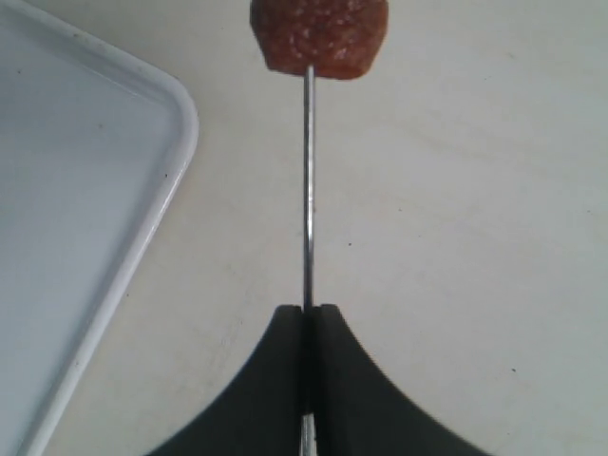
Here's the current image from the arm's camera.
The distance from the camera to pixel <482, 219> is 18.1 centimeters.
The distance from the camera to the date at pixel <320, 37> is 9.9 centimeters.
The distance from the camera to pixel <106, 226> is 23.3 centimeters.
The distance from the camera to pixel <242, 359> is 20.9 centimeters.
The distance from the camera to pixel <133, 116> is 23.3 centimeters.
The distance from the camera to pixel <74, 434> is 23.0 centimeters.
